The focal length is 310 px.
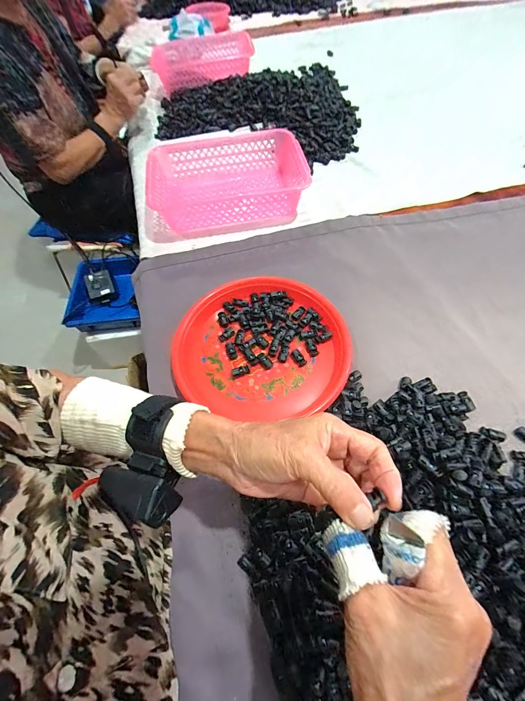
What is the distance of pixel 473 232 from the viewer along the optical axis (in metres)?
0.59

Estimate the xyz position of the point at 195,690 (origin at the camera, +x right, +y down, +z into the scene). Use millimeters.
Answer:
(-63, 323, 290)

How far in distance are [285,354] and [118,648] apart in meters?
0.35

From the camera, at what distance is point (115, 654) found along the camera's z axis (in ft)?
0.80

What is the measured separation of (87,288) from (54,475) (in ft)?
2.62

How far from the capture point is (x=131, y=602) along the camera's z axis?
284mm

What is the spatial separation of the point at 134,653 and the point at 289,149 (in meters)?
0.81

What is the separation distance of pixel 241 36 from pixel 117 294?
983 millimetres

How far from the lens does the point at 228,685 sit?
29.3 cm

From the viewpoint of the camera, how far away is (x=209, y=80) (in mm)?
960

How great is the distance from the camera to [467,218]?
606 mm

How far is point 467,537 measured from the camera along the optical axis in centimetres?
29.8

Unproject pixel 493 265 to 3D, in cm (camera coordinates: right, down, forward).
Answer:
(41.2, -15.1, 54.6)

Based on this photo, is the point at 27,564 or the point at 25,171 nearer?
the point at 27,564

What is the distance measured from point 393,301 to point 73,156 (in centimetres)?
84.4

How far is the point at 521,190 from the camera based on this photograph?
64.3cm

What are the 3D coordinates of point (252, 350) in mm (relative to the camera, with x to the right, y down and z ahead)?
(-16, 0, 468)

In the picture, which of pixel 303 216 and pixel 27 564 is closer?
pixel 27 564

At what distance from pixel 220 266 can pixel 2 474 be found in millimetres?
449

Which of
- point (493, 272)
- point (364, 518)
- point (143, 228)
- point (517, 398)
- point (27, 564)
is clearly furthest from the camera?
point (143, 228)

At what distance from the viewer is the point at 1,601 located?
0.584 feet

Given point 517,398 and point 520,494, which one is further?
point 517,398

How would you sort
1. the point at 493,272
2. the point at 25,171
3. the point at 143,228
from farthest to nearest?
the point at 25,171, the point at 143,228, the point at 493,272
